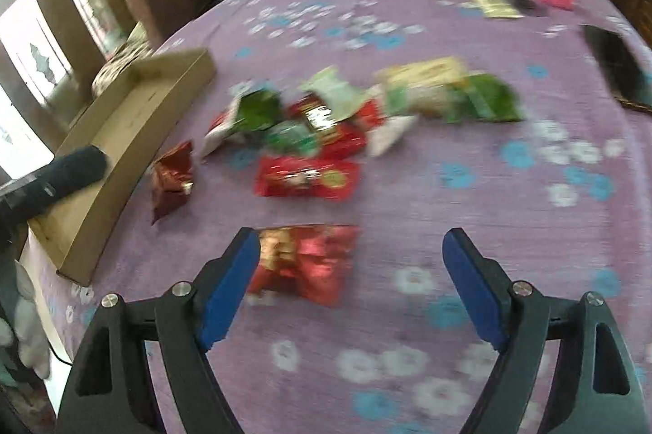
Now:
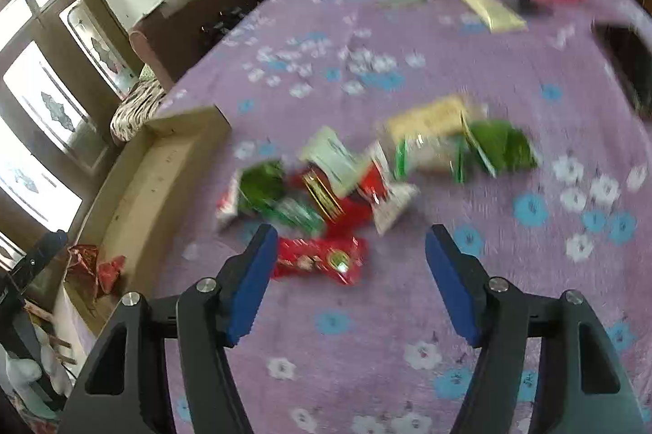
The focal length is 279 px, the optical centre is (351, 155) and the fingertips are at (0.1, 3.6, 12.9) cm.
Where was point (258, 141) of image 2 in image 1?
[255, 79]
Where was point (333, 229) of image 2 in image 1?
[327, 151]
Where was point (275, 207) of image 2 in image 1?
[270, 131]
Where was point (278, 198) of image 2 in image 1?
[273, 124]
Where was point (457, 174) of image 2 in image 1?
[449, 116]
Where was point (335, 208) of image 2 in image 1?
[332, 130]
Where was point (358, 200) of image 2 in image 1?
[355, 126]
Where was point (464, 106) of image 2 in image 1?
[459, 66]
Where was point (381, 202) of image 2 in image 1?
[378, 127]
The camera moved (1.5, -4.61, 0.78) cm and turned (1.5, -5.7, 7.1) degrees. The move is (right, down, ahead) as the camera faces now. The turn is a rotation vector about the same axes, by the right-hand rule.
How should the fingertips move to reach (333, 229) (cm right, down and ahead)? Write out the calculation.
In image 1: (327, 151)
Lens distortion: small
Without the rotation = (327, 151) rotated by (-1.5, 5.7, -7.1) degrees = (355, 160)
Shift in y = 160 - 229 = -69 px
Pixels from centre = 160 - 155 = 5 px
Depth = (focal length * move down - pixels from centre * move ahead) / shift = (279 * (-4.61) - 5 * 0.78) / (-69) = (-1286.19 - 3.9) / (-69) = -1290.09 / (-69) = 18.7 cm
Right of the camera ~ -1.3 cm
Down from the camera ~ 5.1 cm
From the fingertips = (right, down, depth) - fingertips = (-1.3, 5.1, 18.7) - (0.1, 3.6, 12.9) = (-1.4, 1.5, 5.8) cm
Between the fingers? no
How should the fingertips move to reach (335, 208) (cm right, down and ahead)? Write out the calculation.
In image 1: (332, 130)
Lens distortion: small
Without the rotation = (332, 130) rotated by (-1.5, 5.7, -7.1) degrees = (357, 138)
Shift in y = 138 - 208 = -70 px
Pixels from centre = 138 - 155 = -17 px
Depth = (focal length * move down - pixels from centre * move ahead) / shift = (279 * (-4.61) - (-17) * 0.78) / (-70) = (-1286.19 - (-13.26)) / (-70) = -1272.93 / (-70) = 18.2 cm
Right of the camera = (x - centre x) * depth / focal length = (335 - 351) * 18.2 / 279 = -1.0 cm
Down from the camera = (y - centre y) * depth / focal length = (208 - 155) * 18.2 / 279 = 3.5 cm
From the fingertips = (right, down, depth) - fingertips = (-1.0, 3.5, 18.2) - (0.1, 3.6, 12.9) = (-1.1, -0.1, 5.3) cm
Between the fingers? no
